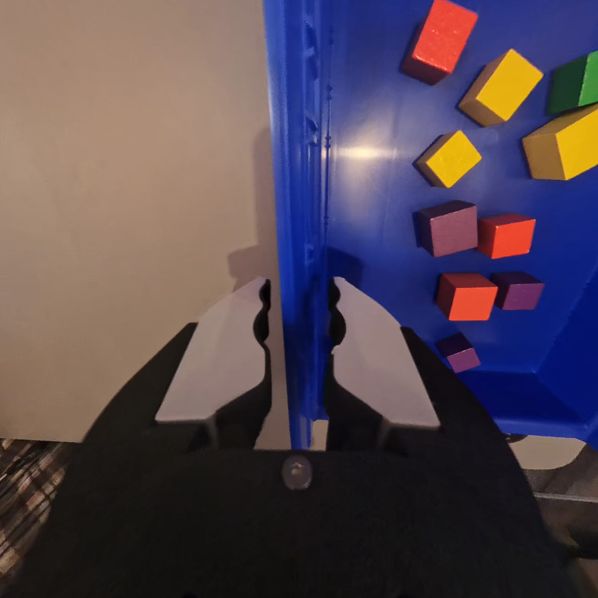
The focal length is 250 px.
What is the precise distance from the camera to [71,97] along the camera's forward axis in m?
0.157

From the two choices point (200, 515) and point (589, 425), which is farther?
point (589, 425)

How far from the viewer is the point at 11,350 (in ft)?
0.899

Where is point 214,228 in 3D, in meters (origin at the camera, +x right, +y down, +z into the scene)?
(-0.063, -0.053, 0.188)

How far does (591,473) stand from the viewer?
140.2 cm

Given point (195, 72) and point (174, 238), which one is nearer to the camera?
point (195, 72)

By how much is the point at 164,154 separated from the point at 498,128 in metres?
0.204

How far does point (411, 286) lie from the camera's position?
19.2cm

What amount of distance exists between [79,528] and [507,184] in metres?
0.228

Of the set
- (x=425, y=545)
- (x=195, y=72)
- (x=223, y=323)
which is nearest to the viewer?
(x=425, y=545)

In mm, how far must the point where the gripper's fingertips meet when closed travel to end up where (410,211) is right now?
92

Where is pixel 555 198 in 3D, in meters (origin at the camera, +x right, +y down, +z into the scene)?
(0.159, -0.062, 0.155)

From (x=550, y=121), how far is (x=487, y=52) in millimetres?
51

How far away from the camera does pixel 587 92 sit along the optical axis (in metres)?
0.116

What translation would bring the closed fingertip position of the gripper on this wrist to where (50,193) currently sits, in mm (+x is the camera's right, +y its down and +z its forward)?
(-185, -69, 44)

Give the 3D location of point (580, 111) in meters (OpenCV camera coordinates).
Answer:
(0.139, -0.093, 0.124)

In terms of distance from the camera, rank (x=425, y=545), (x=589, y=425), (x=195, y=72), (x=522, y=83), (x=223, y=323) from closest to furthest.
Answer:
(x=425, y=545) → (x=223, y=323) → (x=522, y=83) → (x=195, y=72) → (x=589, y=425)

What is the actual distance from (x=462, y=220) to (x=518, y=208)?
0.165 feet

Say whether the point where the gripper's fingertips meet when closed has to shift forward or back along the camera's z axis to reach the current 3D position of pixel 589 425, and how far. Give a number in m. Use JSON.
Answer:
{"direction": "forward", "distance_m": 0.033}

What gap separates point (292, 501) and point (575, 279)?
0.242 metres

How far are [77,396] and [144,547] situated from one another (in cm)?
36.5

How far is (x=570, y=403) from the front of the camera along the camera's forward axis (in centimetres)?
18.9

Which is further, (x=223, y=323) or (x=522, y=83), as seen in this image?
(x=522, y=83)

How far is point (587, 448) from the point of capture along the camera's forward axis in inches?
51.81

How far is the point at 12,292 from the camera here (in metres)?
0.235

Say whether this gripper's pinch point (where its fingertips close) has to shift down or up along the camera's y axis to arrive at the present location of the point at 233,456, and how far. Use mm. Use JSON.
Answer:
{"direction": "down", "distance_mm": 42}

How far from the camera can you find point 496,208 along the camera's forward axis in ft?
0.527
